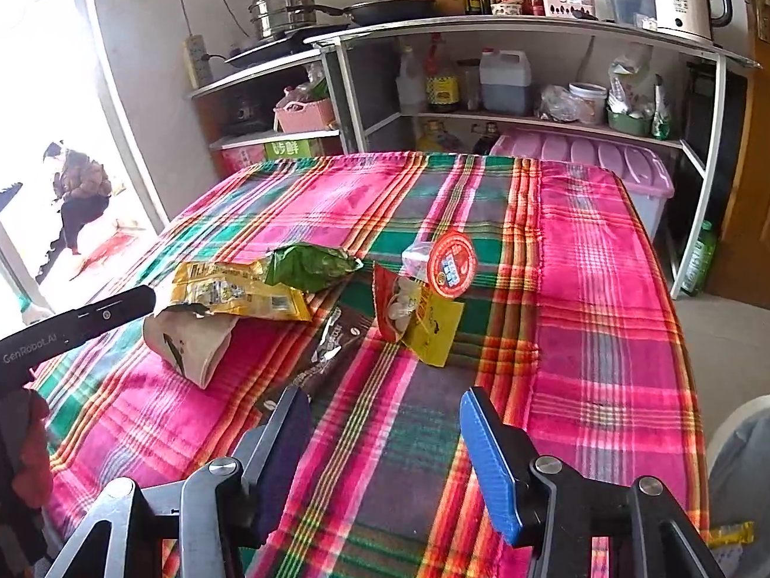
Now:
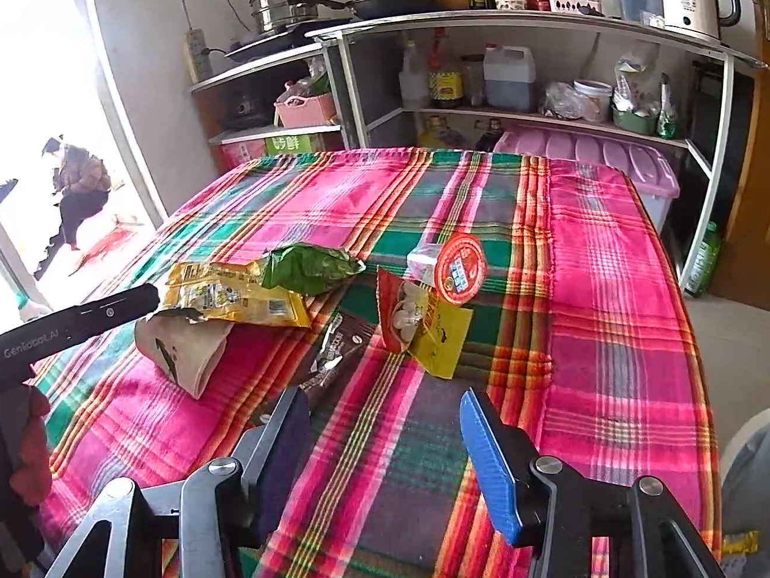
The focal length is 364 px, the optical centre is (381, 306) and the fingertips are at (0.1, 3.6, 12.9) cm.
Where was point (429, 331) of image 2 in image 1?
[422, 322]
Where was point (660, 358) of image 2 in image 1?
[644, 347]
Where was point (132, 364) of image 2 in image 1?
[140, 359]
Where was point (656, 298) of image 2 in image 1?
[641, 291]
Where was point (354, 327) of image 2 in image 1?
[353, 319]
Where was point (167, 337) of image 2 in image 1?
[174, 332]
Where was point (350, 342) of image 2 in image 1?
[349, 334]
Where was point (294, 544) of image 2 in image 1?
[295, 521]
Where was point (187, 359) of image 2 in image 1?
[193, 352]
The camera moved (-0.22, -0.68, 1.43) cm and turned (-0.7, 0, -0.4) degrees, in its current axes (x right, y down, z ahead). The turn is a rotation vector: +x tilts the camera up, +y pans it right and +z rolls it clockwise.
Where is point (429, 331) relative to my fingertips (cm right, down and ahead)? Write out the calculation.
In image 1: (422, 322)
Lens distortion: small
With the camera's turn undone = (422, 322) rotated by (0.7, 0, 0.4) degrees = (422, 318)
Parallax in y = 318 - 331 = -13 px
Pixels from centre = 318 - 306 = 12 px
Depth = (focal length × move down - pixels from centre × move ahead) / parallax = (364 × (-0.68) - 12 × 1.43) / (-13) = (-247.52 - 17.16) / (-13) = -264.68 / (-13) = 20.4 cm
Right of the camera = (x - centre x) × depth / focal length = (429 - 381) × 20.4 / 364 = 2.7 cm
Down from the camera = (y - centre y) × depth / focal length = (331 - 306) × 20.4 / 364 = 1.4 cm
Offset = (right, down, depth) - fingertips = (2.7, 1.4, 20.4) - (0.1, 3.6, 12.9) = (2.6, -2.2, 7.5) cm
Between the fingers? no
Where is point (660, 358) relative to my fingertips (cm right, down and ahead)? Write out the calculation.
In image 1: (644, 347)
Lens distortion: too large to triangulate
Depth ≈ 16.9 cm
Right of the camera ≈ 16.7 cm
Down from the camera ≈ 3.1 cm
Offset = (right, down, depth) - fingertips = (16.7, 3.1, 16.9) - (0.1, 3.6, 12.9) = (16.6, -0.5, 4.0) cm
Between the fingers? no
